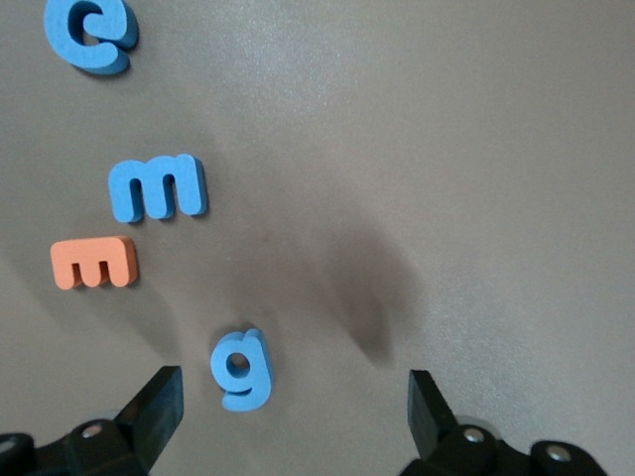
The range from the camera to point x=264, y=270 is 16.3 centimeters.
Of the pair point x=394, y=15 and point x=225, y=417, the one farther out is point x=225, y=417.
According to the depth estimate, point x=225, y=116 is 15.5 centimeters from the camera.
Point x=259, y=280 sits 16.4 centimeters from the camera.
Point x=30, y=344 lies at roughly 17.0 centimeters from the camera.
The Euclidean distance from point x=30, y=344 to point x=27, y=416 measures 3.5 centimeters.
